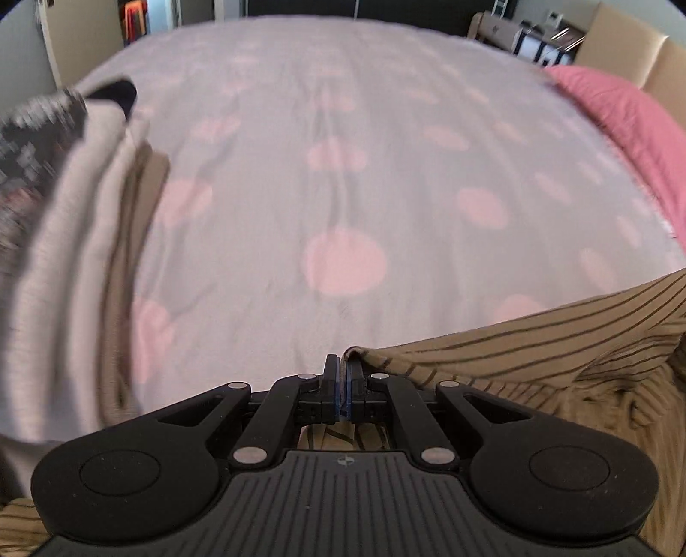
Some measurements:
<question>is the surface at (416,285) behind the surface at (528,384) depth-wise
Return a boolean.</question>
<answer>True</answer>
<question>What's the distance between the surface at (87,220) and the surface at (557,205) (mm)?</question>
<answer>roughly 479 mm</answer>
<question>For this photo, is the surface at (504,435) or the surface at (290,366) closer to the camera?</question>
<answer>Should be the surface at (504,435).</answer>
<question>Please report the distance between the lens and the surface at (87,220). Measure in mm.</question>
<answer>Maybe 140 mm.</answer>
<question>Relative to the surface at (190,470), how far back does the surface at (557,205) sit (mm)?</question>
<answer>About 293 mm further away.</answer>
